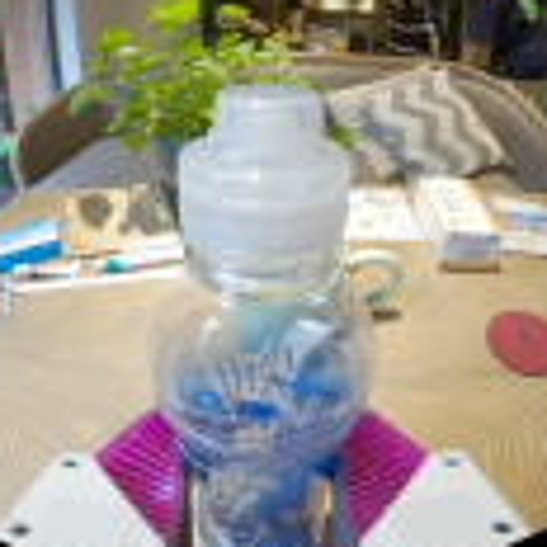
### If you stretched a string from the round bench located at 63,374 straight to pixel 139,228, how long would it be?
9.7 inches

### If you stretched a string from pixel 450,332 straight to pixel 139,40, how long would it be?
96.4 inches

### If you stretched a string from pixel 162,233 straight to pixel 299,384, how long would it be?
17.9 inches

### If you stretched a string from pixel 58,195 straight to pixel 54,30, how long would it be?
54.3 inches

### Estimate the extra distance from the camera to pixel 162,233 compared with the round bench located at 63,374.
7.4 inches

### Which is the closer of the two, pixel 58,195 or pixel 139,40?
pixel 58,195

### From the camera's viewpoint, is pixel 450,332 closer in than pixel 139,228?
yes

